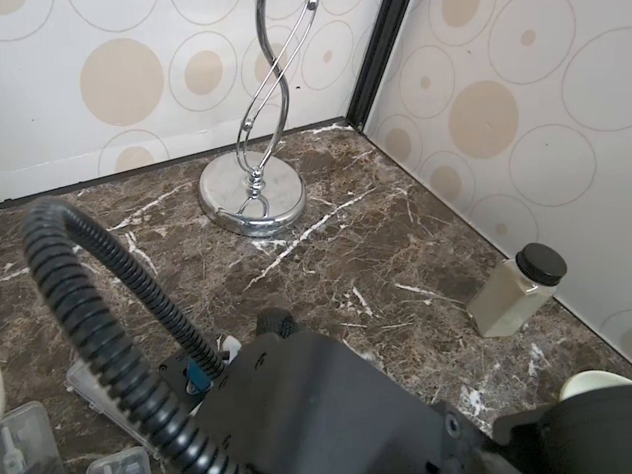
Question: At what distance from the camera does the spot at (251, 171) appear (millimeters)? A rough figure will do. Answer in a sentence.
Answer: It's about 501 mm away.

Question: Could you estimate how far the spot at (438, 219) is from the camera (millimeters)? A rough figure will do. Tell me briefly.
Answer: About 605 mm from the camera.

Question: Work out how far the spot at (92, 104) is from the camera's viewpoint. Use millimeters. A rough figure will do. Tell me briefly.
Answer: About 471 mm.

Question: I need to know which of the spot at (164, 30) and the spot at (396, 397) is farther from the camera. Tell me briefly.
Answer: The spot at (164, 30), by depth.

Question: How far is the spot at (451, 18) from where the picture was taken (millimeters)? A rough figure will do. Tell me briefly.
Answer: Maybe 627 mm.

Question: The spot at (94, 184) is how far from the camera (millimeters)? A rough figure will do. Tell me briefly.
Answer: Estimated at 486 mm.

